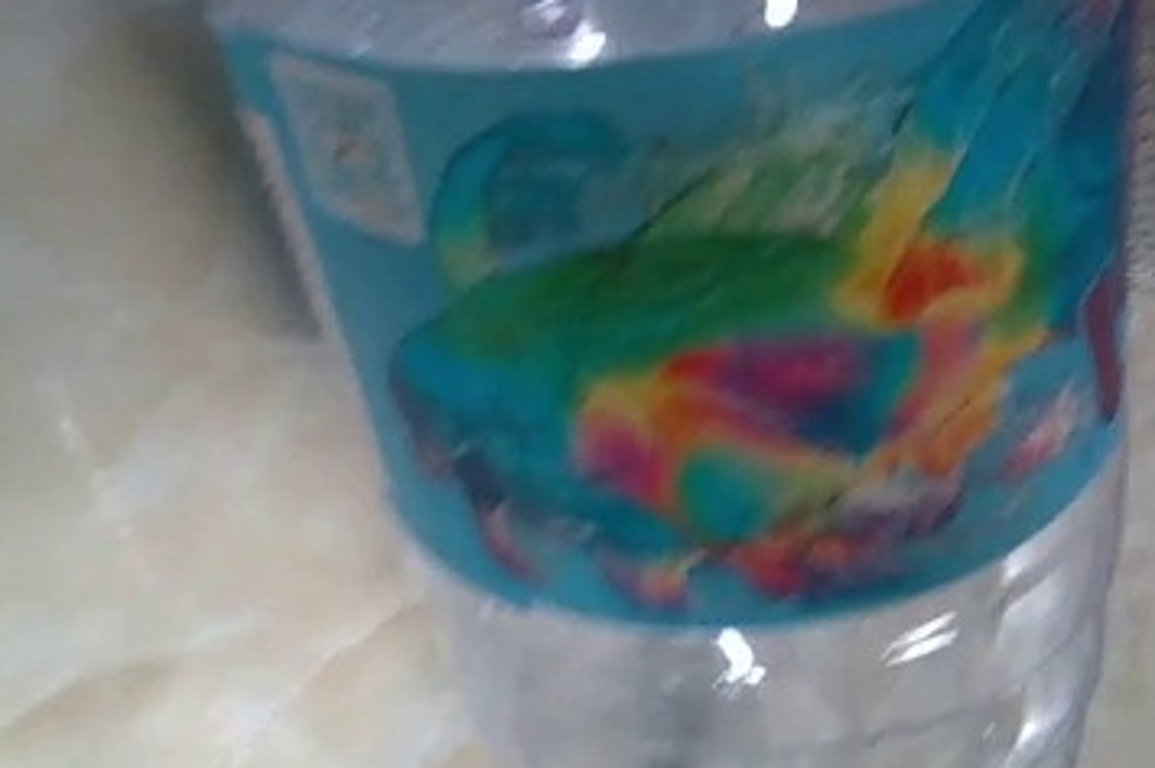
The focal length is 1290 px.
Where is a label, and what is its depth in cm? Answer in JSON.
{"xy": [736, 333], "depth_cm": 8.1}
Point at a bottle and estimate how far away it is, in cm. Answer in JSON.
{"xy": [671, 30], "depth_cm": 7.2}
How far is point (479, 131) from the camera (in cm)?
7.7
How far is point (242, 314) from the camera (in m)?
0.125
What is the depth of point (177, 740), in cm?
12.7
